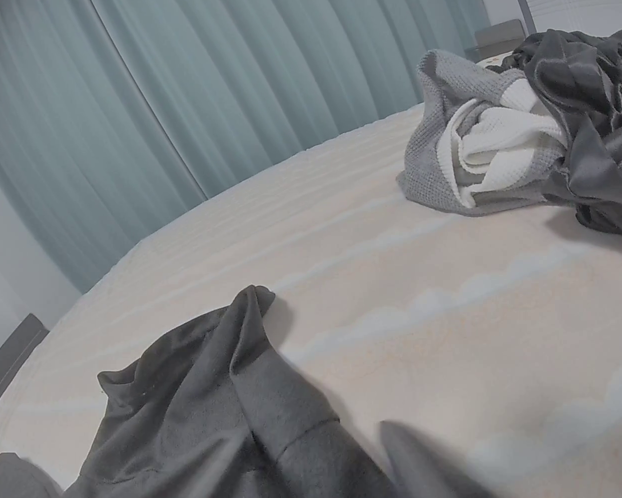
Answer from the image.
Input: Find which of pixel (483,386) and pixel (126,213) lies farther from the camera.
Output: pixel (126,213)
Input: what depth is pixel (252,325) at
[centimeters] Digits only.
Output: 11.4
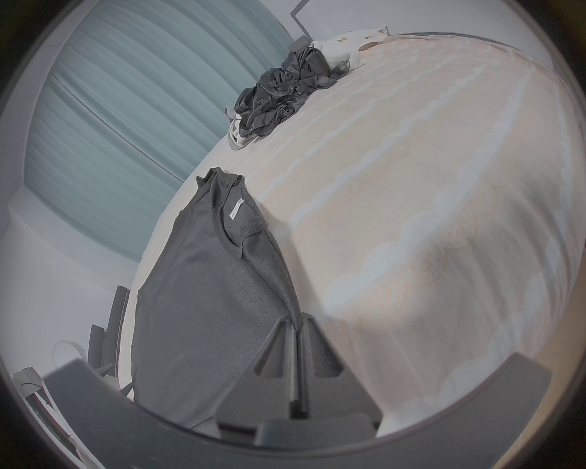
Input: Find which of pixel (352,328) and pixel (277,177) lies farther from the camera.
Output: pixel (277,177)
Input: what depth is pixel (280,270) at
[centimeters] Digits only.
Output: 11.2
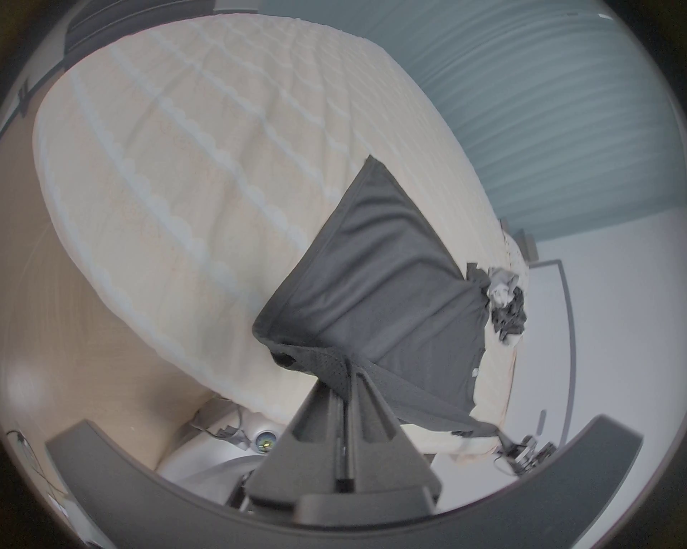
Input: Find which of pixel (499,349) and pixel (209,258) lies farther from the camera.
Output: pixel (499,349)
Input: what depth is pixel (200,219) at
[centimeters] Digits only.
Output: 13.1
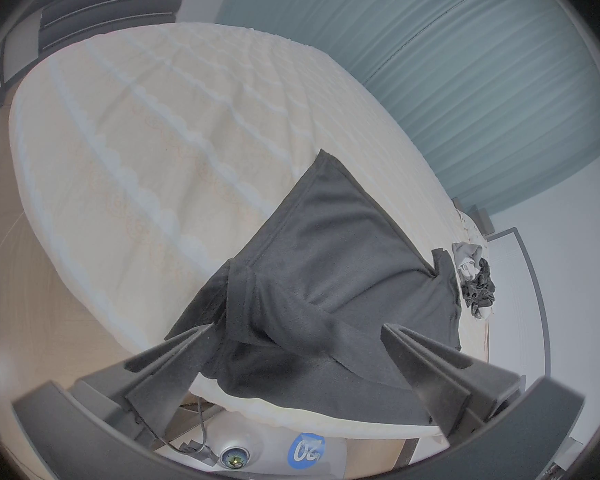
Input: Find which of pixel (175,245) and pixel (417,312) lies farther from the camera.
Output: pixel (417,312)
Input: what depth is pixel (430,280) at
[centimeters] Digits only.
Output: 33.1
